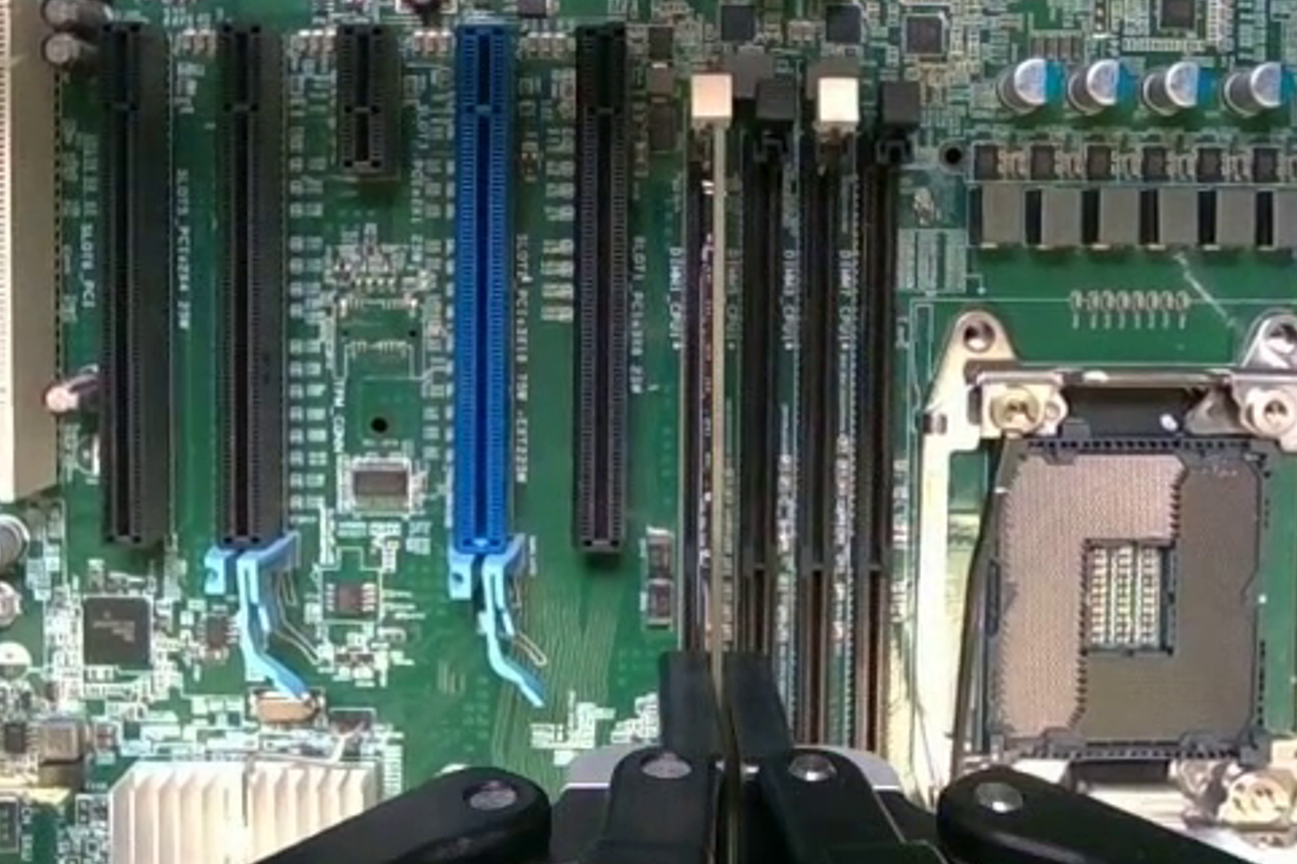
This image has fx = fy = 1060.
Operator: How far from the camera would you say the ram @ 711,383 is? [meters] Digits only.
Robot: 0.188
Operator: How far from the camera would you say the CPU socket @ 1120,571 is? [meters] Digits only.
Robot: 0.191
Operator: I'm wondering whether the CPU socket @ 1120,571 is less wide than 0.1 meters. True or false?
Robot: True.
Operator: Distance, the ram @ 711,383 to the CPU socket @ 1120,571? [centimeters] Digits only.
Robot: 8.3
